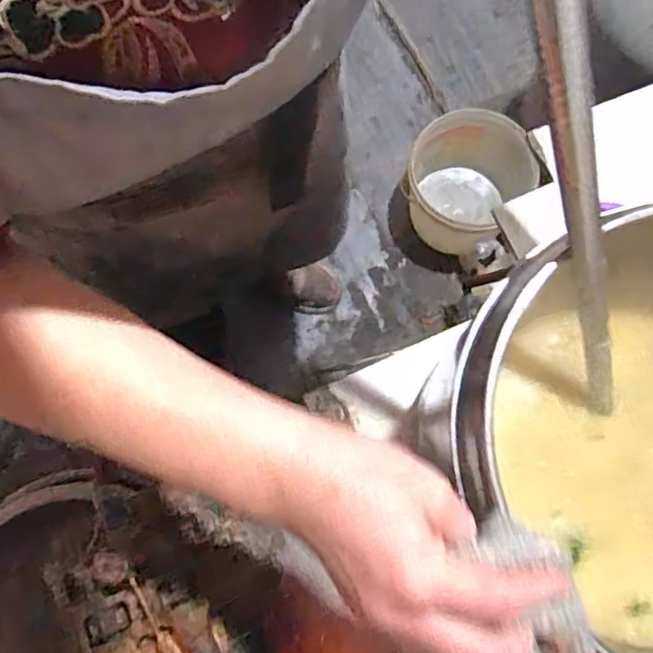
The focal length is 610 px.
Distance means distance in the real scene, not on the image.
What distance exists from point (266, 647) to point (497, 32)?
121.1 centimetres

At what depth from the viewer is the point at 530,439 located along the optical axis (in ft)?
1.33

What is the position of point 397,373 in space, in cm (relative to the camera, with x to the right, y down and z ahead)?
(6.4, 4.3, 55.2)

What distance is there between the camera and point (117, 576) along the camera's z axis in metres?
0.44

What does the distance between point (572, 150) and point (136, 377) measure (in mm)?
231

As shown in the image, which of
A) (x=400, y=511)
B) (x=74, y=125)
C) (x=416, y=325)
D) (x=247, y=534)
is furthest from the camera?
(x=416, y=325)

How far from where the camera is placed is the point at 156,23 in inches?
8.78

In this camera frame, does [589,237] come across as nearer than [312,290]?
Yes

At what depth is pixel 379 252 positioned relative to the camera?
48.41 inches

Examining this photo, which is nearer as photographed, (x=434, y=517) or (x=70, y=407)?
(x=434, y=517)

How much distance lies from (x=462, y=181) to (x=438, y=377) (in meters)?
0.80

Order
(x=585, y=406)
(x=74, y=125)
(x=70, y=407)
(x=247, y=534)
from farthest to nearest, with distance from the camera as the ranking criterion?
(x=247, y=534), (x=585, y=406), (x=70, y=407), (x=74, y=125)

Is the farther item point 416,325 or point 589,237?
point 416,325

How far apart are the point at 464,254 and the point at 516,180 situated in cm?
16.6

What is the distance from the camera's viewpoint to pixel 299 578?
51.0cm

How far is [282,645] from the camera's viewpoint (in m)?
0.50

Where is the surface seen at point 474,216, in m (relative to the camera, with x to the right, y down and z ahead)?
(0.302, -0.224, 1.244)

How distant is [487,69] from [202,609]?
117.6 cm

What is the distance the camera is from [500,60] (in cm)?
125.4

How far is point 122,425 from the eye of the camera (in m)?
0.29

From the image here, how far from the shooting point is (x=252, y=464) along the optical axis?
0.28 m

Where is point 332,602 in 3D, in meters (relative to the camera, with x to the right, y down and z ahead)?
(0.005, 0.227, 0.504)

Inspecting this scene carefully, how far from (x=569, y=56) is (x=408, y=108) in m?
1.08
